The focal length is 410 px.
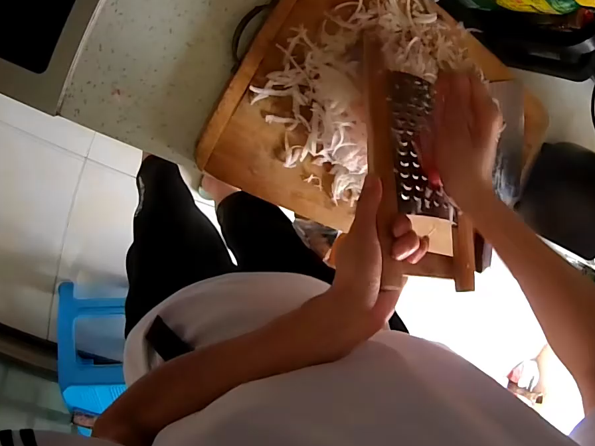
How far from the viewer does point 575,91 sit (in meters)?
0.646

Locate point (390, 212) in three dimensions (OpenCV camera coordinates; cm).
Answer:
(8.2, -0.8, 35.5)

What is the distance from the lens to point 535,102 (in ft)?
1.848

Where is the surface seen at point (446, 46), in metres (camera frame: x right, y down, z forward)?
(0.188, -0.224, 0.460)

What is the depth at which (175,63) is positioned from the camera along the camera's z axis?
41.6 cm

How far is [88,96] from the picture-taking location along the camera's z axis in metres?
0.401

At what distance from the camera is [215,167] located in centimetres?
46.1

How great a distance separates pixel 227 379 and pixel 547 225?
0.586 metres

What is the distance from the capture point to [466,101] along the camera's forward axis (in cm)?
31.3

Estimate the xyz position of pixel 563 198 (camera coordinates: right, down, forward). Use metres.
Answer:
(0.427, -0.030, 0.559)

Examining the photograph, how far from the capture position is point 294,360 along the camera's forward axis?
0.298 m

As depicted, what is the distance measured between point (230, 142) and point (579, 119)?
0.700 m

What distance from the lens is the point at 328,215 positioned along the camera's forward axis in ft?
1.727

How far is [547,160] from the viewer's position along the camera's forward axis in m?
0.616
